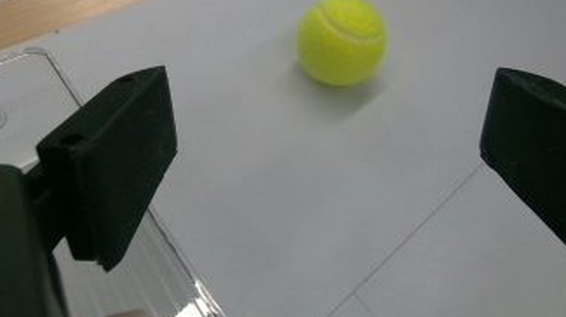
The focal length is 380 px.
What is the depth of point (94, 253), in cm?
7.2
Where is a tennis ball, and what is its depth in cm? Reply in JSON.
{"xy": [338, 28], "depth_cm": 25.1}
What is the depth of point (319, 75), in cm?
27.2
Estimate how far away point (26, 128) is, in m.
0.25
